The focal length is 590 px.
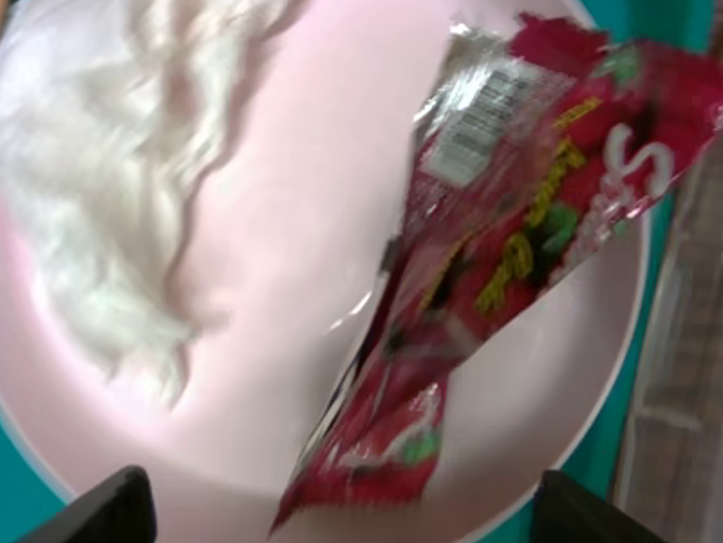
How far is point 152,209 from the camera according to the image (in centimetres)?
17.1

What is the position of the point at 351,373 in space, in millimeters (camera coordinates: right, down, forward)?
(-3, 28, 159)

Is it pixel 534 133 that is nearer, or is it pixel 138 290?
pixel 534 133

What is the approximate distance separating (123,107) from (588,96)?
12.4cm

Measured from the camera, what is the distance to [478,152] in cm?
14.0

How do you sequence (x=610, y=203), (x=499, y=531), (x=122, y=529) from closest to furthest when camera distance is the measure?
(x=122, y=529) < (x=610, y=203) < (x=499, y=531)

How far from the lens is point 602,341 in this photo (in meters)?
0.143

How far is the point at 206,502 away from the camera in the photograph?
0.170 m

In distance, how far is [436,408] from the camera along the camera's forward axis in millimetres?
156

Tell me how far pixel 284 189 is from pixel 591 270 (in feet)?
0.276

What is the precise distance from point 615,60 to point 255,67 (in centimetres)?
9.3

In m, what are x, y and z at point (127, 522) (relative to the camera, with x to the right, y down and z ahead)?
(-0.034, 0.036, 0.083)

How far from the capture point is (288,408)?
0.554 feet

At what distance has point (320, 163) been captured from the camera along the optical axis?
0.537 feet

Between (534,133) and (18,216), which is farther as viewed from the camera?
(18,216)

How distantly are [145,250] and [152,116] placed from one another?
39 millimetres

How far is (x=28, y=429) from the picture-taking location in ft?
0.555

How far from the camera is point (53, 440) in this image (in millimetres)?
171

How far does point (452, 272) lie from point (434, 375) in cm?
2.6

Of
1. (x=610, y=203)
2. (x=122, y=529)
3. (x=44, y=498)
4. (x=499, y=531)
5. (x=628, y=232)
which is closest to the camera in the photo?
(x=122, y=529)

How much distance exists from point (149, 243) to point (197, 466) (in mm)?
68

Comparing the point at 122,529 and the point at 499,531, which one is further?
the point at 499,531

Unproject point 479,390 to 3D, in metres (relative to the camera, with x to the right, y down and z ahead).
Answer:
(0.031, 0.032, 0.156)
